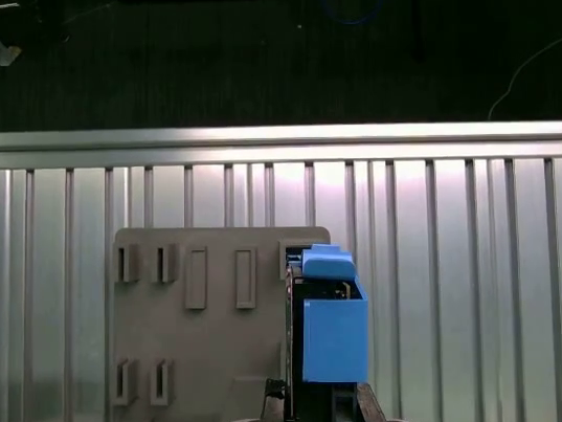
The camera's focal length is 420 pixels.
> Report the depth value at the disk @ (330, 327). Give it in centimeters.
The depth of the disk @ (330, 327) is 12.0 centimeters.
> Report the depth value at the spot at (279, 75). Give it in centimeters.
The depth of the spot at (279, 75) is 121.6 centimeters.
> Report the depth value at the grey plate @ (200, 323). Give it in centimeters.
The depth of the grey plate @ (200, 323) is 39.1 centimeters.
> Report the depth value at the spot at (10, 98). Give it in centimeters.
The depth of the spot at (10, 98) is 123.3 centimeters.
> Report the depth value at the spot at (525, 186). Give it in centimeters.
The depth of the spot at (525, 186) is 40.2 centimeters.
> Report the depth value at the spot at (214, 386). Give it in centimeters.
The depth of the spot at (214, 386) is 38.8 centimeters.
